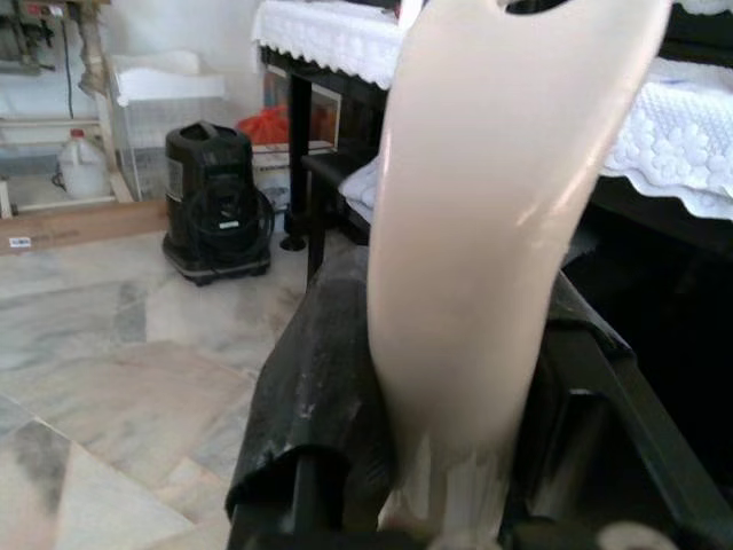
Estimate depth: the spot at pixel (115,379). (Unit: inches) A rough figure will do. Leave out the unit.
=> 41
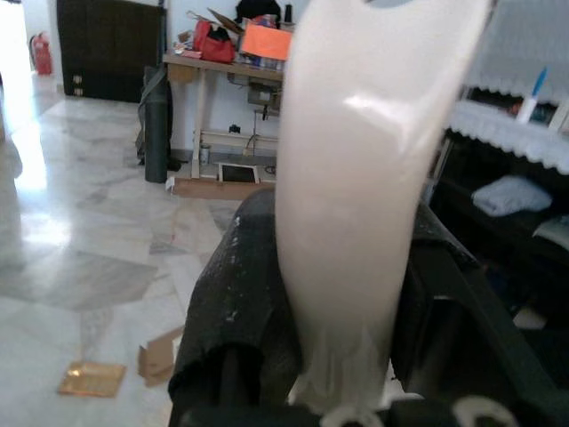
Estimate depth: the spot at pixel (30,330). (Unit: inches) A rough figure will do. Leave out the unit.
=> 40
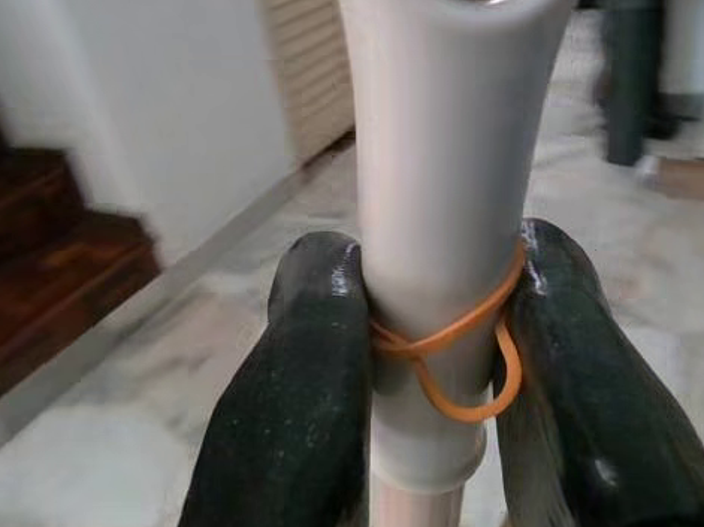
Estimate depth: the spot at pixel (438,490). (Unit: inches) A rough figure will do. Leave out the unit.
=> 4
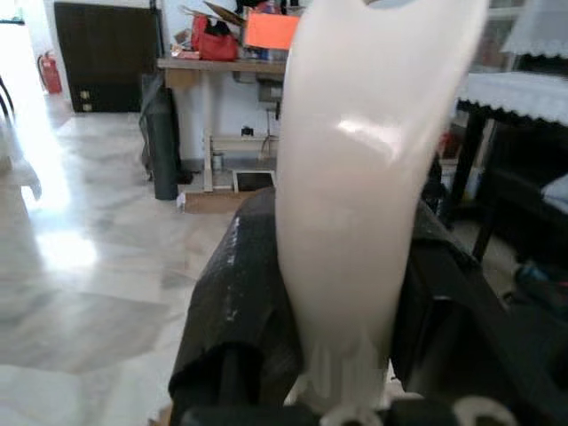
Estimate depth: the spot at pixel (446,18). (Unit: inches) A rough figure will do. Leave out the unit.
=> 3
